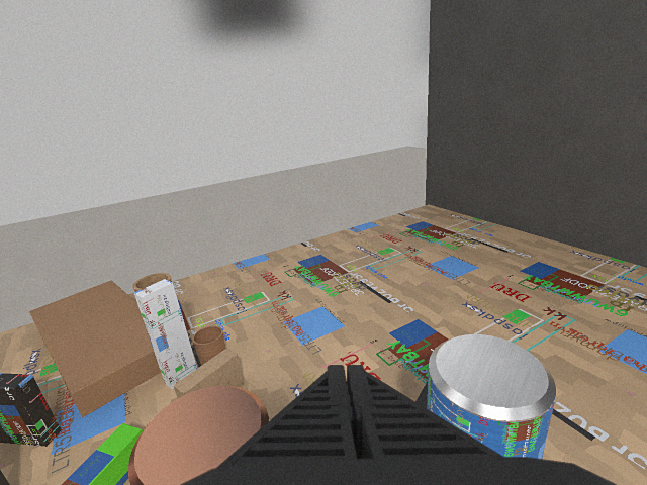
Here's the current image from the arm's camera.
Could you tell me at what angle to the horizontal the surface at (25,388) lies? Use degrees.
89°
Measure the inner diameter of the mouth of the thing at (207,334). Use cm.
3.0 cm
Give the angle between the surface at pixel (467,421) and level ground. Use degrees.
90°
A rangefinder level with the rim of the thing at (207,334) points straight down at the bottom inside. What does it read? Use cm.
2.8 cm
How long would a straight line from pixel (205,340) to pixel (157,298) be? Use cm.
10.1 cm
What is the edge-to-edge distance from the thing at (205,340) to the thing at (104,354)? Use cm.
1.9 cm
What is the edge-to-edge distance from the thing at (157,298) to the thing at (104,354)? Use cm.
1.9 cm
